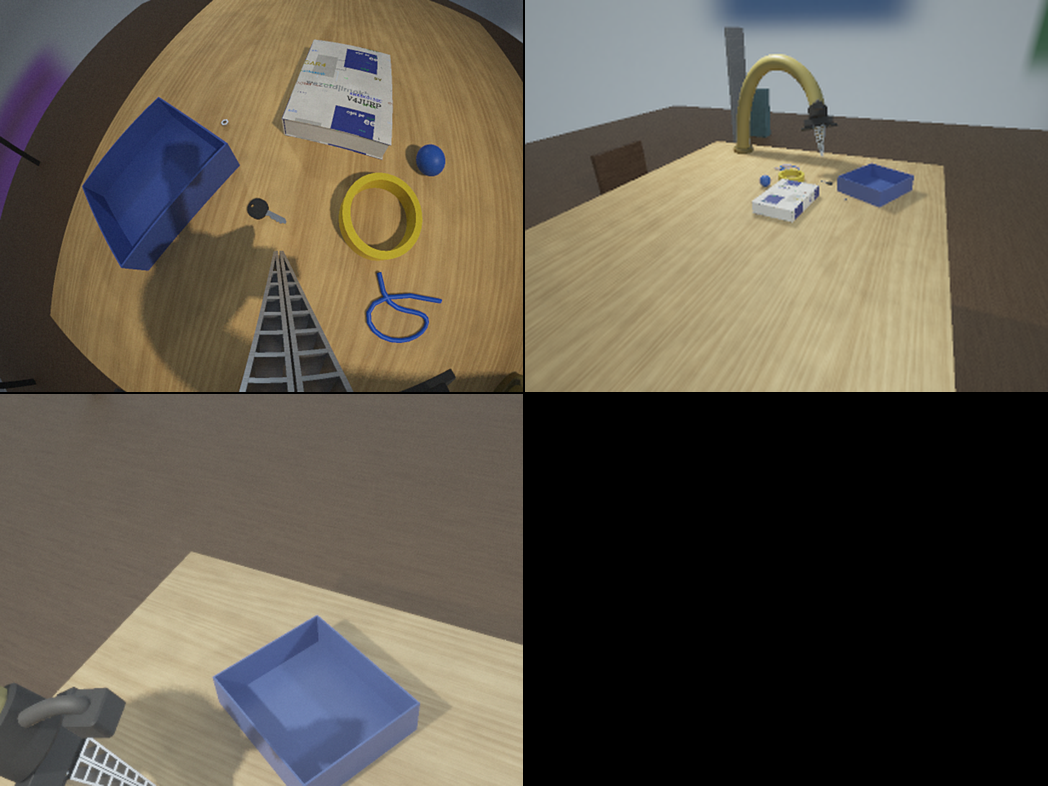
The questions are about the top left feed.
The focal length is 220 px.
Distance of the spot at pixel (272, 184) from the lens (centimetres)?
25.7 cm.
Give the depth of the ball near (431, 160) relative to the camera. Measure in centimetres.
19.5 cm.
How much extra distance from the camera does the bin near (154, 182) have compared with the book near (342, 99) (centimetres)?
4.6 cm.
Give me the depth of the key near (262, 211). Measure in centimetres.
24.4 cm.
Compare the depth of the nut near (226, 124) and the spot at pixel (395, 267). Which is farther?
The nut near (226, 124).
I need to know: is the spot at pixel (207, 344) over 30 cm from the camera? Reply YES or NO.
NO.
Please tell me the depth of the spot at pixel (476, 194) as seen from the camera. Measure in centimetres.
19.8 cm.
